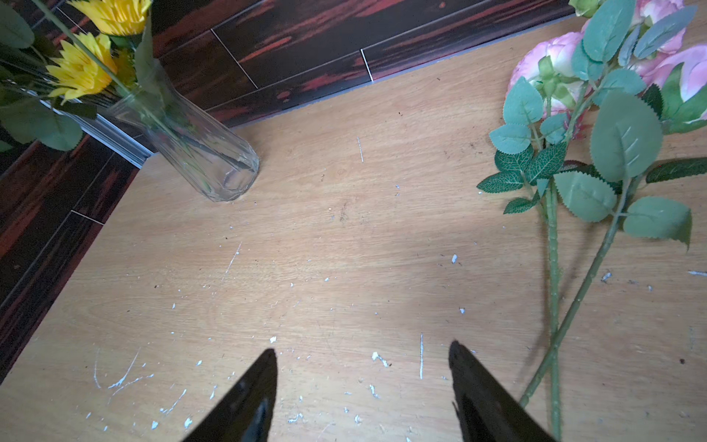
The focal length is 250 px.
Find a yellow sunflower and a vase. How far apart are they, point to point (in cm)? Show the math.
Yellow sunflower: at (82, 79), depth: about 26.3 cm
Vase: at (214, 158), depth: about 37.4 cm
Difference in the image plane: about 9.5 cm
Depth difference = 37.4 - 26.3 = 11.1 cm
Straight-line distance = sqrt(difference in the image plane^2 + depth difference^2) = sqrt(9.5^2 + 11.1^2) = 14.6 cm
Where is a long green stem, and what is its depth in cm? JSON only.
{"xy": [612, 231], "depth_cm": 18.6}
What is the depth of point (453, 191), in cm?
27.6
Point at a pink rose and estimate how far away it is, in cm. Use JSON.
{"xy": [558, 48], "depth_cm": 24.7}
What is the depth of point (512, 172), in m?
0.25
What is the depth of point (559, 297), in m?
0.20
